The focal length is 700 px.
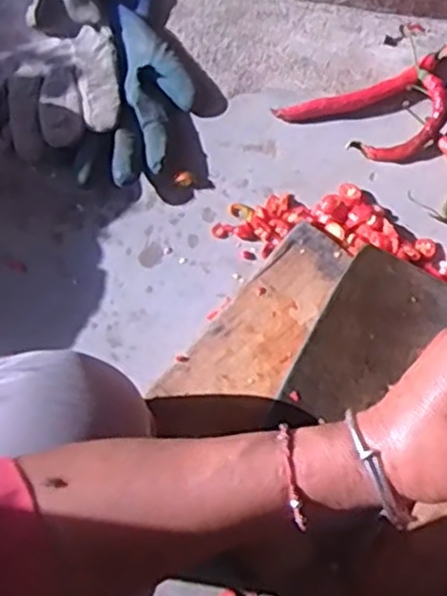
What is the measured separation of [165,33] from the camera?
0.624 meters

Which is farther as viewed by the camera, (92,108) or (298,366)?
(92,108)

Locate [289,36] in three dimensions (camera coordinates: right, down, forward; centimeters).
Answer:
(5.9, -24.1, 61.4)

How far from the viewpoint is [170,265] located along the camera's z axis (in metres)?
0.585

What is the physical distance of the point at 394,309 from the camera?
51.4 cm

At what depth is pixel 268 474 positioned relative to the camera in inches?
13.43

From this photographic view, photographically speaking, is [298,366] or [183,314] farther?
[183,314]

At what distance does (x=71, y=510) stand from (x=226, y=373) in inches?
8.24

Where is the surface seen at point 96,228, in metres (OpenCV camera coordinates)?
(-0.105, -0.061, 0.606)

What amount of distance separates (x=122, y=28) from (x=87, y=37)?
0.033 meters

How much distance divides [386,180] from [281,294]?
0.135m

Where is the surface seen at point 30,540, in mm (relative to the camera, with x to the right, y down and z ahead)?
(-80, 100, 333)

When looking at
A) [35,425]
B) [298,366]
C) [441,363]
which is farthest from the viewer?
[298,366]

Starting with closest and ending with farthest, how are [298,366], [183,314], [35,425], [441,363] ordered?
1. [441,363]
2. [35,425]
3. [298,366]
4. [183,314]

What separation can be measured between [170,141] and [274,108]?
0.317 feet

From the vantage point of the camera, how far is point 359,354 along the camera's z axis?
1.677ft

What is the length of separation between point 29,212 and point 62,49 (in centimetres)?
15.2

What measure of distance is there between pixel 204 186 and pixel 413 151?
179mm

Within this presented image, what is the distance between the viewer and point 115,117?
59.6 centimetres

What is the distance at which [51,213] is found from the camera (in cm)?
61.4

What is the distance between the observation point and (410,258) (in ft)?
1.760

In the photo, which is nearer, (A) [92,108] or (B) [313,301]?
(B) [313,301]

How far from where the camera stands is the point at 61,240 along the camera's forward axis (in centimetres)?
61.4
